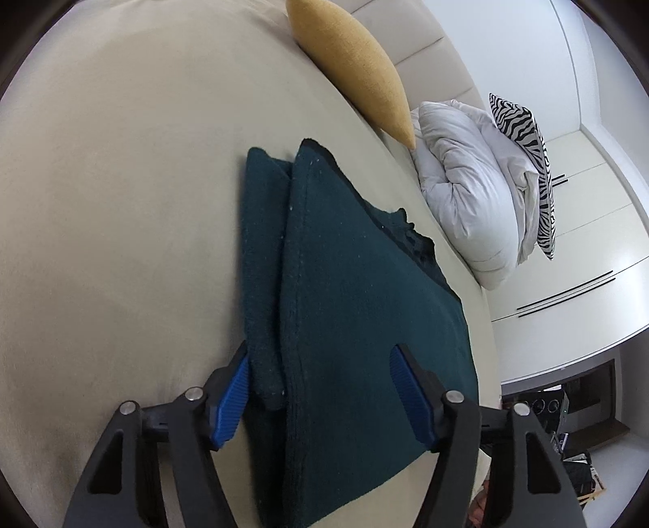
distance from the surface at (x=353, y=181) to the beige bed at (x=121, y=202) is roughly 22.5 cm
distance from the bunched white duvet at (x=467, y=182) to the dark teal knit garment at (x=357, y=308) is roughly 54.1 cm
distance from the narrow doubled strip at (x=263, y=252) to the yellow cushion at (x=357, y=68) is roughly 42.1 cm
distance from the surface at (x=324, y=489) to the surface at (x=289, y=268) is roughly 12.4 cm
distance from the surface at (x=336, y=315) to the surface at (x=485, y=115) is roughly 90.4 cm
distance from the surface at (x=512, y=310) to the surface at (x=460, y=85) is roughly 165.8 cm
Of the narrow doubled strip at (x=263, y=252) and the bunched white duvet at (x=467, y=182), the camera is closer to the narrow doubled strip.
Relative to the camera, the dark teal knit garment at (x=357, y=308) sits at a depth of 16.4 cm.
